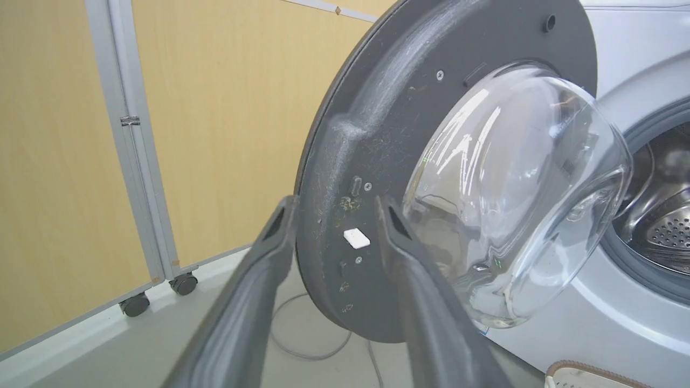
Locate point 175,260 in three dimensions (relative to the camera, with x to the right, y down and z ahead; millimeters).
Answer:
(-455, 200, 709)

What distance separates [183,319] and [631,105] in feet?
3.40

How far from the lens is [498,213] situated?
233mm

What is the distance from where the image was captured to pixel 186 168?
0.66 metres

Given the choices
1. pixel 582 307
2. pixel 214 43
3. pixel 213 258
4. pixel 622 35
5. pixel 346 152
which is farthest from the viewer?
pixel 213 258

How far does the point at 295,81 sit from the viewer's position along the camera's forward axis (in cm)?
77.6

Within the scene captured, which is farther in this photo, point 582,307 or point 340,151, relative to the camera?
point 582,307

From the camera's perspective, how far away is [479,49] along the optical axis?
220 mm

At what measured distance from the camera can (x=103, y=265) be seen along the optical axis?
0.60 metres

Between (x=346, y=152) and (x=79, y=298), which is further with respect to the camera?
(x=79, y=298)

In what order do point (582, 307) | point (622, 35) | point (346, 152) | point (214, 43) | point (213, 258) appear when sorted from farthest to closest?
1. point (213, 258)
2. point (214, 43)
3. point (582, 307)
4. point (622, 35)
5. point (346, 152)

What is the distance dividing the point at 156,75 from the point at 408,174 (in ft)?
1.99

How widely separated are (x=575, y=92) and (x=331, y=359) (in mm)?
665

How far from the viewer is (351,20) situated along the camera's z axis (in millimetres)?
837

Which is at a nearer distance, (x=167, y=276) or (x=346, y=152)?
(x=346, y=152)

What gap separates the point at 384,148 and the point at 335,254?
0.10 metres

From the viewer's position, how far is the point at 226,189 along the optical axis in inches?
29.26

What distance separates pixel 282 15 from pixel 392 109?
65.7 centimetres

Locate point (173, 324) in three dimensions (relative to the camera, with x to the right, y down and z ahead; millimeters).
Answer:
(-435, 352, 662)

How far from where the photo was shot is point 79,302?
58.2 cm

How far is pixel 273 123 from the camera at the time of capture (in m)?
0.78

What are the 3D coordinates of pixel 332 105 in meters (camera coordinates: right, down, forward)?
(-0.008, -0.063, 0.201)

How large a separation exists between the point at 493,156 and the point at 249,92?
645 mm
